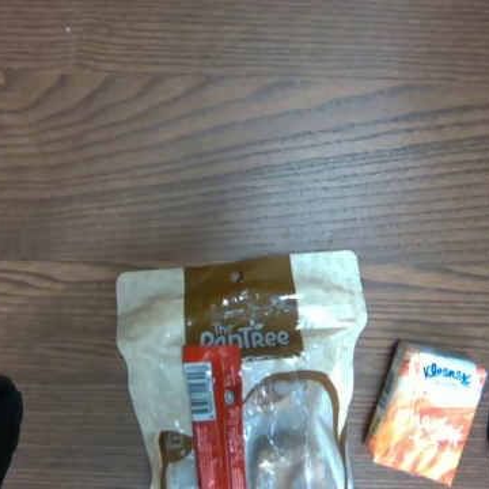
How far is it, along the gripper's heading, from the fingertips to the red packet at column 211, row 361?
About 128 millimetres along the axis.
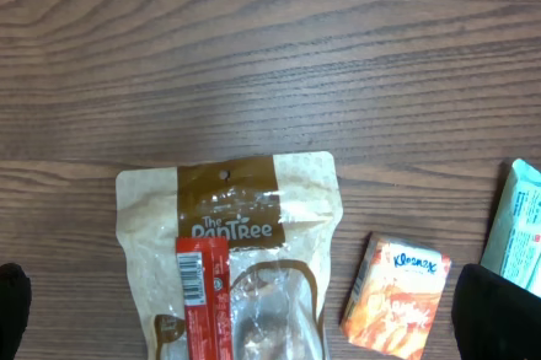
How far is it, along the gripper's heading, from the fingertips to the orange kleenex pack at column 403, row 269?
About 130 millimetres along the axis.
